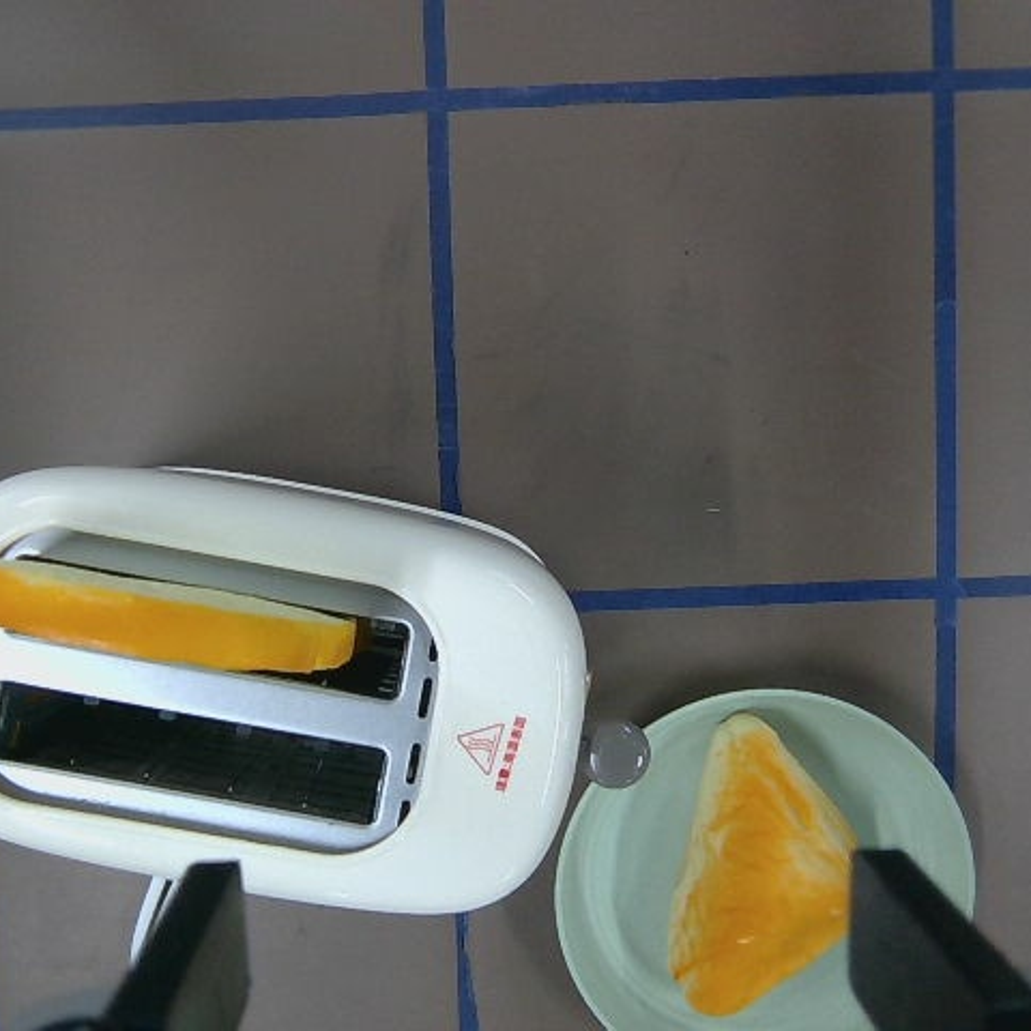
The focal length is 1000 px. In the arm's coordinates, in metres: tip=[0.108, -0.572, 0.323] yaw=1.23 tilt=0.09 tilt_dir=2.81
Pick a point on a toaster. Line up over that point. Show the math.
Toaster: at (398, 782)
Where the gripper would land: (506, 685)
Offset right in the picture: about -0.036 m
Offset up in the picture: about -0.032 m
Picture right, in the arm's axes = (cos(yaw), sin(yaw)) = (cos(1.23), sin(1.23)) = (0.334, 0.942)
Picture up, in the arm's axes = (-sin(yaw), cos(yaw)) = (-0.942, 0.334)
Move = offset right * picture right + offset up * picture up = -0.036 * (0.334, 0.942) + (-0.032) * (-0.942, 0.334) = (0.018, -0.045) m
Target = tip + move = (0.108, -0.572) + (0.018, -0.045) = (0.126, -0.617) m
Distance to move = sqrt(0.018^2 + (-0.045)^2) = 0.048 m
Lined up to begin with (within 0.02 m)? 0.048 >= 0.02, so no
